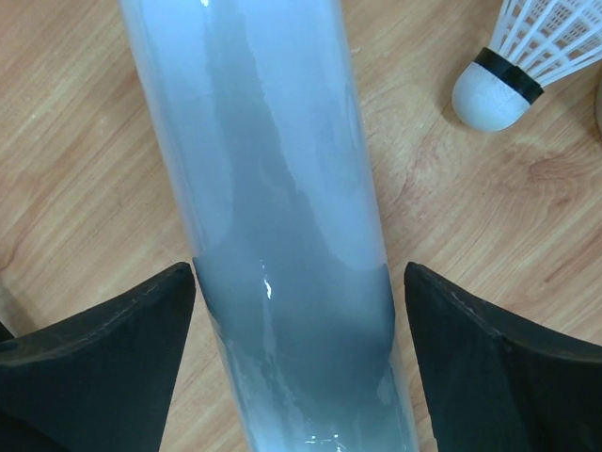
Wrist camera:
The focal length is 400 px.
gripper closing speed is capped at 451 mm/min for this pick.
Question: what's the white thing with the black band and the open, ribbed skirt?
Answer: a badminton shuttlecock

Question: Give the depth of the surface at (293,24) relative to the camera.
Answer: ~100mm

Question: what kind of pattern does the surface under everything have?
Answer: wood grain

Question: More than 47mm between the camera and the surface at (236,167)? Write 1 for yes and 0 for no.
Answer: 1

Question: What is the distance between the camera and the spot at (263,169)?
Answer: ~106mm

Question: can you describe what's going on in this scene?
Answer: a long, shiny, light blue object runs through the middle of the view, between two dark gripper fingers. it's over a light brown wooden surface, with a white shuttlecock in the upper right. bits of other objects peek in at the left and right edges.

Question: I want to know how far the surface at (450,137) is from the camera.
Answer: ~164mm

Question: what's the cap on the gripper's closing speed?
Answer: 451 mm/min

